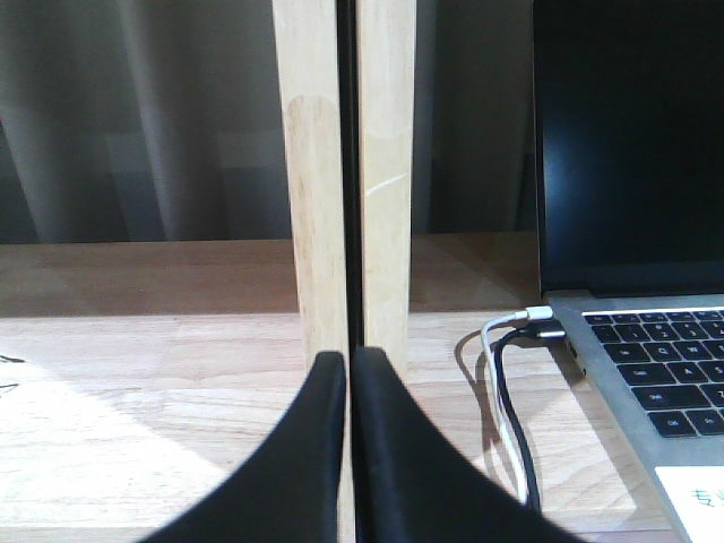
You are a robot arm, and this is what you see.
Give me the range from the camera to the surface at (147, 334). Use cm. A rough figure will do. Depth: 41 centimetres.
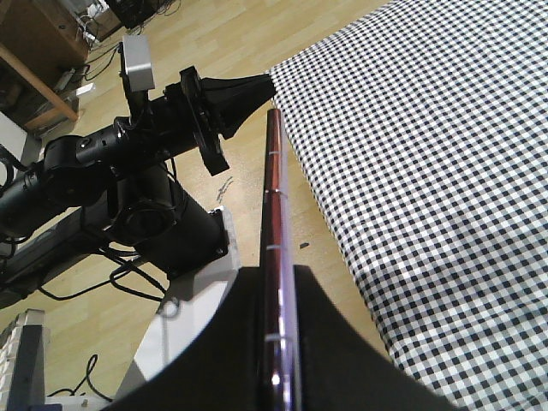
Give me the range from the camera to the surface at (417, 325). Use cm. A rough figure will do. Depth: 68 centimetres.
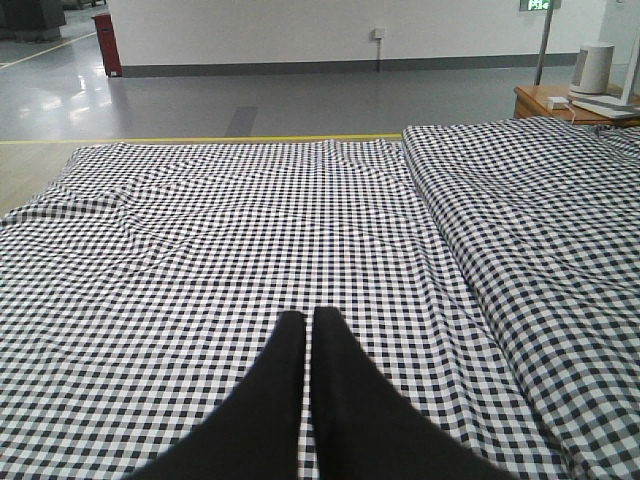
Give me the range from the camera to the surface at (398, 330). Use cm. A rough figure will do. Depth: 77 centimetres.
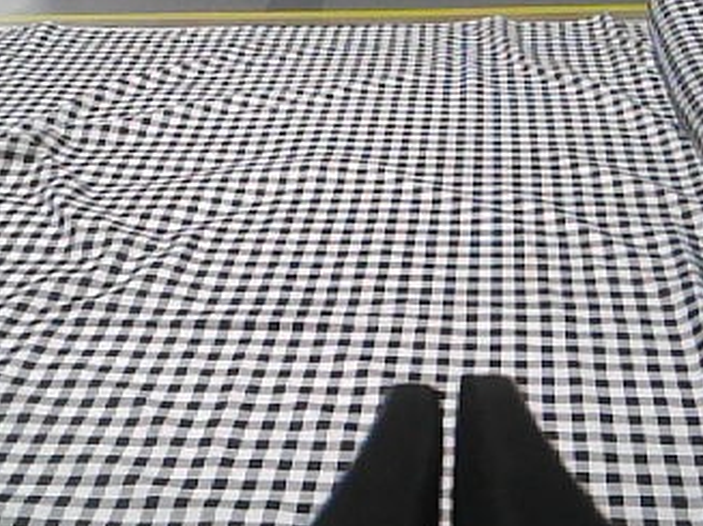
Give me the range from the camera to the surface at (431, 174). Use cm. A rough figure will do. Depth: 111 centimetres.
